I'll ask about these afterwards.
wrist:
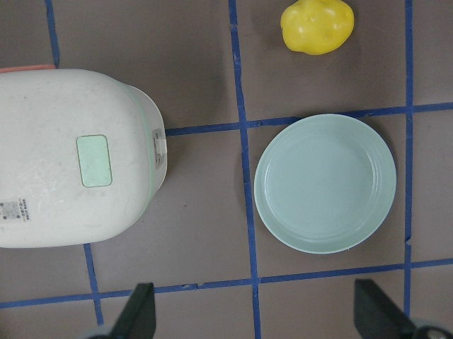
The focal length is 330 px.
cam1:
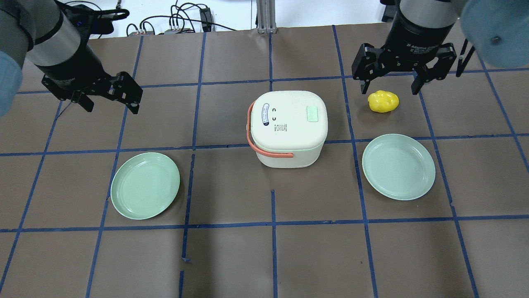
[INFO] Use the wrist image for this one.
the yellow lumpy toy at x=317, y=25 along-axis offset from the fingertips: 26 centimeters
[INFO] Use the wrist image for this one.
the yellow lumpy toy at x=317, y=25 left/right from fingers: 10 centimeters to the right
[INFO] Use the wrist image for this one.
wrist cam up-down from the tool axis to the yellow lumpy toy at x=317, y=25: 21 centimeters up
